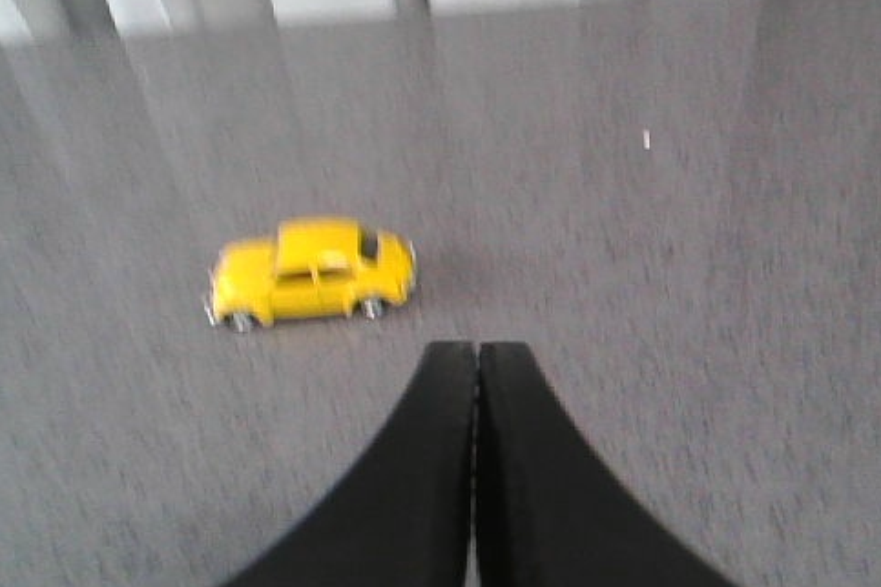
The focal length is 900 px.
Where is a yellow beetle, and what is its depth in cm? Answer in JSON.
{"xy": [325, 265], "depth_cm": 46.3}
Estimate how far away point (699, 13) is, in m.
0.704
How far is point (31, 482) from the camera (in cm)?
41.4
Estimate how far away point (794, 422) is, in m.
0.407
